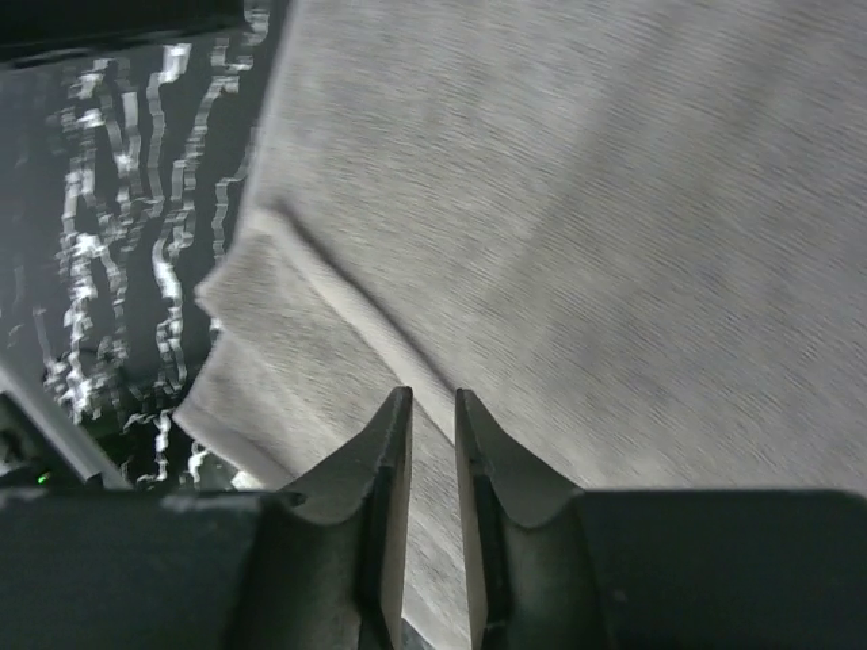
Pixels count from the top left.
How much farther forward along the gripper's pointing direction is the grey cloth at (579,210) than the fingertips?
6.2 centimeters

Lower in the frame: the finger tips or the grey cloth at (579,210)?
The finger tips

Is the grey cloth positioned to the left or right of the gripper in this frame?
Right

